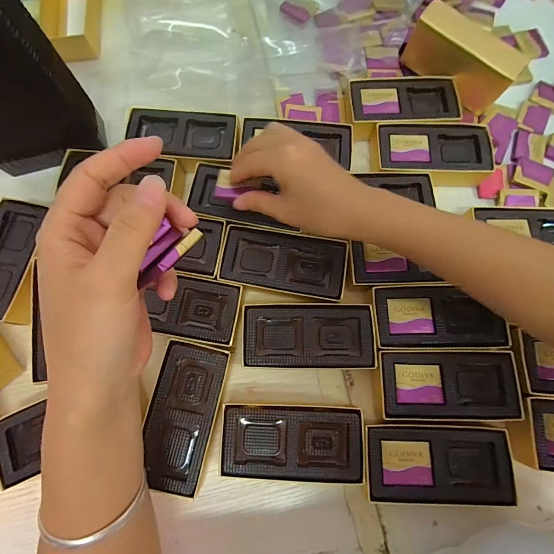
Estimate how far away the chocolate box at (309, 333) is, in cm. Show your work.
Edges: (243, 336), (374, 336)
Actual span: about 12.1 cm
Span in pixels = 374 - 243 = 131 px
Focal length: about 320 px
Distance = focal length * actual span / span in pixels = 320 * 12.1 / 131 = 29.6 cm
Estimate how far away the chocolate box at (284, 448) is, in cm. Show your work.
Edges: (221, 442), (363, 448)
Actual span: about 12.1 cm
Span in pixels = sqrt((363 - 221)^2 + (448 - 442)^2) = 142 px
Distance = focal length * actual span / span in pixels = 320 * 12.1 / 142 = 27.3 cm
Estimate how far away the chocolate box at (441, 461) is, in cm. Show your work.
Edges: (367, 464), (512, 467)
Actual span: about 12.3 cm
Span in pixels = sqrt((512 - 367)^2 + (467 - 464)^2) = 145 px
Distance = focal length * actual span / span in pixels = 320 * 12.3 / 145 = 27.1 cm
